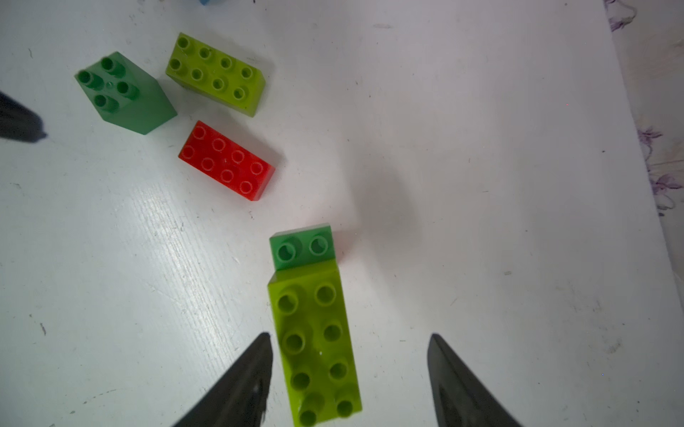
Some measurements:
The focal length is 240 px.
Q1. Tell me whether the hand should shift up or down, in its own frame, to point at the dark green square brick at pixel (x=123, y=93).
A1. Go up.

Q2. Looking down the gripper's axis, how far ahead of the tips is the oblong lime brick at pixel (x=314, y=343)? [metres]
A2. 0.007 metres in the pointing direction.

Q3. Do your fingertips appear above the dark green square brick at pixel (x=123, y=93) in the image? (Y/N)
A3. N.

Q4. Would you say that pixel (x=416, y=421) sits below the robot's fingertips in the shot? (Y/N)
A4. Y.

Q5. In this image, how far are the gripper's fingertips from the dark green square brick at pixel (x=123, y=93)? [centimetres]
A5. The gap is 20.7 centimetres.

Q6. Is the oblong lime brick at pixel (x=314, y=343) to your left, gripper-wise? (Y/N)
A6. Y.

